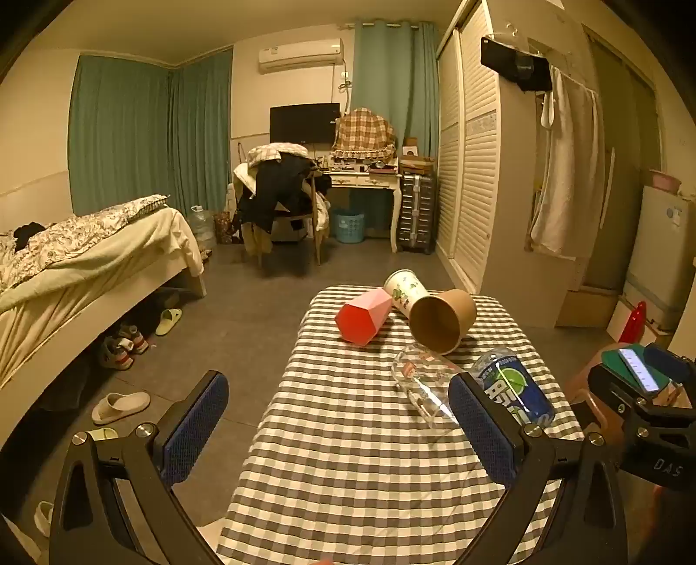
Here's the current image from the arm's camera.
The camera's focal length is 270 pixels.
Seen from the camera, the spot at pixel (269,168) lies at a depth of 1.45 m.
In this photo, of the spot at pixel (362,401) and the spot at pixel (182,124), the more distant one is the spot at pixel (182,124).
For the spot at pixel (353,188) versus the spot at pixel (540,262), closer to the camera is the spot at pixel (540,262).
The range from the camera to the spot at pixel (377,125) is 2.15 m.
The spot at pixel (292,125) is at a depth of 2.31 m.
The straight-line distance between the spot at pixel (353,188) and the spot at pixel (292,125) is 0.95 m.
